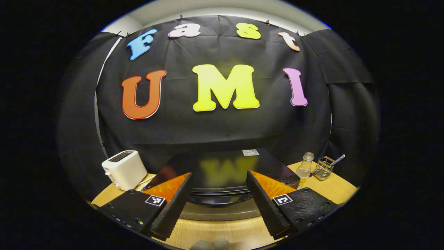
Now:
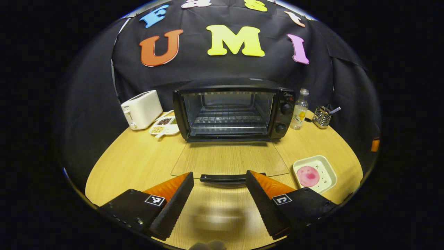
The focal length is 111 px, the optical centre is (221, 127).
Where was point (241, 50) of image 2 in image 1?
[232, 103]
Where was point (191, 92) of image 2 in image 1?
hidden
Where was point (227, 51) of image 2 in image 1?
[215, 106]
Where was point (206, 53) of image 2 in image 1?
[192, 109]
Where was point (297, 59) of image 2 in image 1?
[296, 102]
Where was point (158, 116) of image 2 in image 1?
[142, 180]
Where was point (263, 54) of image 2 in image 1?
[257, 104]
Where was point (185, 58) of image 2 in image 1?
[168, 114]
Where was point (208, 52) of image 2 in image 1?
[194, 107]
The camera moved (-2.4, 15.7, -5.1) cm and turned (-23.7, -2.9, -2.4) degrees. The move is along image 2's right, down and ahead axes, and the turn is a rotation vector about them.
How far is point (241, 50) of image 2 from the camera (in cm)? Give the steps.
Match in image 1: (232, 103)
Lens distortion: too large to triangulate
Estimated depth ≈ 45.9 cm
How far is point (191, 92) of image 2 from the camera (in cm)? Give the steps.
Match in image 1: hidden, so can't triangulate
Estimated depth ≈ 24.7 cm
